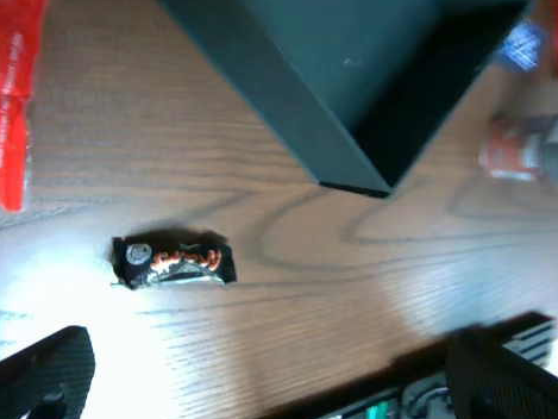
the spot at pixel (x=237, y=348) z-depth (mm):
312
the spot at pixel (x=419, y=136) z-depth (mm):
269
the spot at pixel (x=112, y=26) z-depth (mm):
226
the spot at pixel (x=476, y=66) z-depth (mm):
281
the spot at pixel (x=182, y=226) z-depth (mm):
270
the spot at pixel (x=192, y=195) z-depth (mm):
270
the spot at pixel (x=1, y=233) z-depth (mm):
216
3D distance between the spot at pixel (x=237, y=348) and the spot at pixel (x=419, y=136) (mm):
213
